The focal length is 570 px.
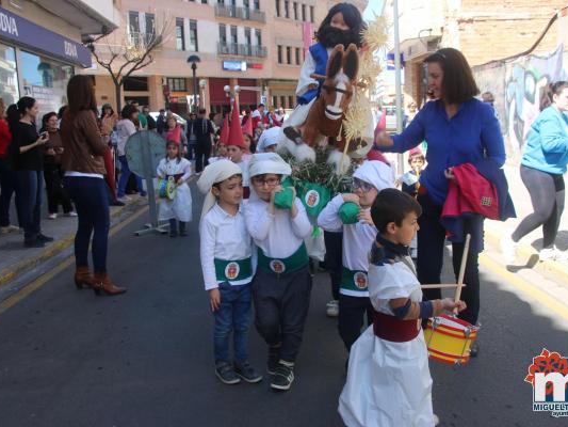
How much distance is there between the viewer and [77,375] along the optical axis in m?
3.78

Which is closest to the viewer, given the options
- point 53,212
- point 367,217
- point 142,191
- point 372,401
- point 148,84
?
point 372,401

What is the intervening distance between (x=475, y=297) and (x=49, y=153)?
270 inches

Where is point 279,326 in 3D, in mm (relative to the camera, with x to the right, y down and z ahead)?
(-26, 699, 3551)

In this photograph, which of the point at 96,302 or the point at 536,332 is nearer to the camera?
the point at 536,332

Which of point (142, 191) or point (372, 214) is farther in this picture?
point (142, 191)

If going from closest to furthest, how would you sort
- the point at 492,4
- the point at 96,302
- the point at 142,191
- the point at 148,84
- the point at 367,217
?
the point at 367,217, the point at 96,302, the point at 142,191, the point at 492,4, the point at 148,84

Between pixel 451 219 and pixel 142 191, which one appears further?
pixel 142 191

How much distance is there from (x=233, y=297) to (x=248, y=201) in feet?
2.00

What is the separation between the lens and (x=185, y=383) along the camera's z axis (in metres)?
3.62

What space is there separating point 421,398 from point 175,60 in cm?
4583

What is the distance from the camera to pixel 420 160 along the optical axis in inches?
256

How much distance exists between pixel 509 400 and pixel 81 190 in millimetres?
3988

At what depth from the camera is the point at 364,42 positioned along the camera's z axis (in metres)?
3.64

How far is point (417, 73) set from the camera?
2443 centimetres

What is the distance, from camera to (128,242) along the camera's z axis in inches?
314

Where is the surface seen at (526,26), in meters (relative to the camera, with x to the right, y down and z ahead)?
(7.37, -5.68, 17.28)

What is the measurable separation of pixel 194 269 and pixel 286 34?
53375mm

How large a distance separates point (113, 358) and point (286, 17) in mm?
56469

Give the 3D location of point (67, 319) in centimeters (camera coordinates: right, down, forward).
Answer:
(-185, 91, 489)

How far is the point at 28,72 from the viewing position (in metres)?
13.6

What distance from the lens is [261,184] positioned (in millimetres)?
3380

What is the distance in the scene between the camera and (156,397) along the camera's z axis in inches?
135
